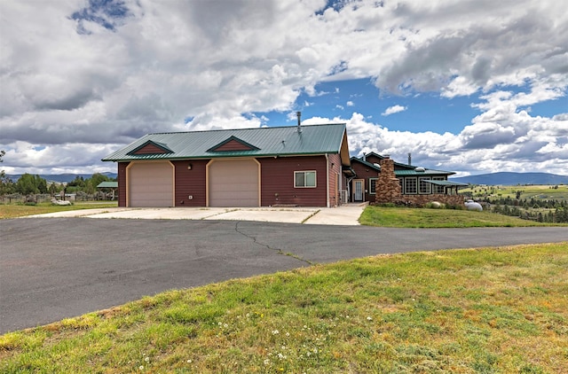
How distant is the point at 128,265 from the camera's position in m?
6.30

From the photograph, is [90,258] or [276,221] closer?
[90,258]

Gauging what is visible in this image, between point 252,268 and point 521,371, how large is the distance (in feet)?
13.4

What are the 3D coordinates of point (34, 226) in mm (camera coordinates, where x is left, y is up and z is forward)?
(8694, -1374, 11898)

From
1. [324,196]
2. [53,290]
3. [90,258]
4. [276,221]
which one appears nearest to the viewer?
[53,290]

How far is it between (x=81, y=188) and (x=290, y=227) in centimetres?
6375

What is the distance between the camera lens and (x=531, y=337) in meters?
3.29

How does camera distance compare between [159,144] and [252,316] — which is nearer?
[252,316]

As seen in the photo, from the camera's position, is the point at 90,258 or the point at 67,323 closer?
the point at 67,323

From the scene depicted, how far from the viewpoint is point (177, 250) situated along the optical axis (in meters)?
7.66

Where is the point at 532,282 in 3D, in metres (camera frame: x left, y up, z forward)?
(-3.67, -1.40, 5.04)

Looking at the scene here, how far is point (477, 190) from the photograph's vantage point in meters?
50.8

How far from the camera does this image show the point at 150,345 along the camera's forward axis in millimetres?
3162

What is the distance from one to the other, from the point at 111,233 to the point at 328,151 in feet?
36.8

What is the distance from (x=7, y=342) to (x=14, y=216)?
15.2 meters

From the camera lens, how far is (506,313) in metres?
3.86

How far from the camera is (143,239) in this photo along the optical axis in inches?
360

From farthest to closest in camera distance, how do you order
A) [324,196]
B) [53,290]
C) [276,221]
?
[324,196] → [276,221] → [53,290]

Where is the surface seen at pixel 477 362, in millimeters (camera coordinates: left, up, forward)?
(-1603, -1456, 2826)

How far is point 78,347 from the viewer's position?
10.1ft

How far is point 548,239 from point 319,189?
1078 centimetres

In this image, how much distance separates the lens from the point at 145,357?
2.92 meters

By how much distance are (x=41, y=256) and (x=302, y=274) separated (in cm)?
564
